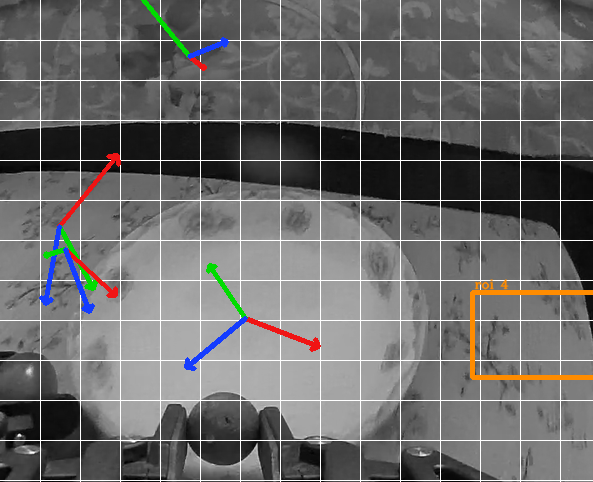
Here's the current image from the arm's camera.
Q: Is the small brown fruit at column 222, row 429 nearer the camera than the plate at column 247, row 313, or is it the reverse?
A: the small brown fruit
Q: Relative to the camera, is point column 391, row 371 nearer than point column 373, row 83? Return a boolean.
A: true
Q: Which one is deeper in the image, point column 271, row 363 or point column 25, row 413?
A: point column 271, row 363
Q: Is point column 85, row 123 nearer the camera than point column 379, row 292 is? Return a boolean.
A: false
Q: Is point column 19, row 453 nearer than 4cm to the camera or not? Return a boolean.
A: false
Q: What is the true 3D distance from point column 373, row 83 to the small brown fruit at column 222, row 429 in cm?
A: 23.7cm
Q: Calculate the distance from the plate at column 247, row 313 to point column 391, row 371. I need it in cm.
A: 9.1cm
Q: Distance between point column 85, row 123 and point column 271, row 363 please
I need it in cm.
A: 25.0cm
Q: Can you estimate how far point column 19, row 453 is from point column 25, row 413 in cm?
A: 6.4cm
